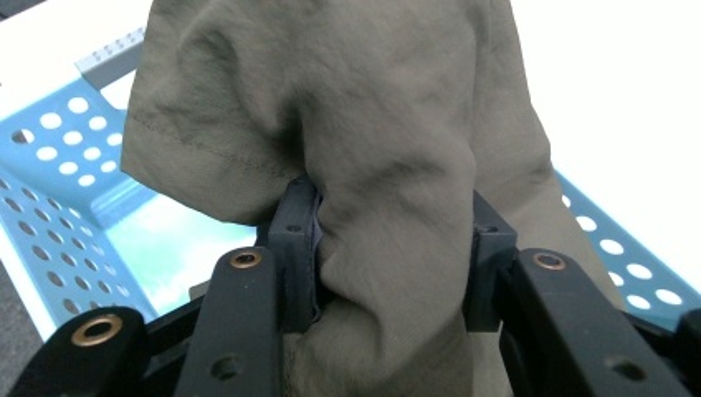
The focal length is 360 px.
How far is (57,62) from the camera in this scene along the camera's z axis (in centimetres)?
29.7

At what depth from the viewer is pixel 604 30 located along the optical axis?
0.995 feet

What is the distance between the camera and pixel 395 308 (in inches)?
2.94

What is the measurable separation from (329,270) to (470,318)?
0.036 metres

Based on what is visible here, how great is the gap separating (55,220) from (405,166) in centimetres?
20.3

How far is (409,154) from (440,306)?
0.033 m

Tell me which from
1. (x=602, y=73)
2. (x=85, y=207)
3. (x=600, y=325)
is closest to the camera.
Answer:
(x=600, y=325)

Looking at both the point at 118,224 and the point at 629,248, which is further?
the point at 118,224

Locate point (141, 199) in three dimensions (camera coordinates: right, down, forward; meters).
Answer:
(-0.138, 0.001, 0.238)

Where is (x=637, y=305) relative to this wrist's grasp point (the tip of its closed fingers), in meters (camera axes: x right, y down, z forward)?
(0.129, 0.045, 0.059)

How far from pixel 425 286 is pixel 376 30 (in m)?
0.055

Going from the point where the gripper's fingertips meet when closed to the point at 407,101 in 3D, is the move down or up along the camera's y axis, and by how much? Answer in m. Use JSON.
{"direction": "up", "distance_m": 0.027}

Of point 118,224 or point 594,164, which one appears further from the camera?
point 594,164

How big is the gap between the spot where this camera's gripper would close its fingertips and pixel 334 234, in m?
0.031

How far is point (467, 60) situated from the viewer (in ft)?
0.279

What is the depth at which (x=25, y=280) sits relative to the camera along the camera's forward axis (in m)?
0.140

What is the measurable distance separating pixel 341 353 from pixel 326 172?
0.041m

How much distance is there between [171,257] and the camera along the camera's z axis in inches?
8.78

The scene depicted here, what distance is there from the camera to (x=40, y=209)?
7.23 inches

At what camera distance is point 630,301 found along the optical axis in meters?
0.174

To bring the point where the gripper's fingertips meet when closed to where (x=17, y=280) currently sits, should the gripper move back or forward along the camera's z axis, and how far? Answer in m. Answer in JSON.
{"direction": "forward", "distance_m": 0.028}

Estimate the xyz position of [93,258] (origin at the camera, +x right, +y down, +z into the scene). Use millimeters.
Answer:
(-140, 33, 194)

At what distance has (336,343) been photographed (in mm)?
80

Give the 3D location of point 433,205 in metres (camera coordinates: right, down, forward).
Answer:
(0.018, 0.002, 0.075)

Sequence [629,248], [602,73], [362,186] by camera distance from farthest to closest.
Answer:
[602,73], [629,248], [362,186]

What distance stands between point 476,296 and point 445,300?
0.013m

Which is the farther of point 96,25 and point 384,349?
point 96,25
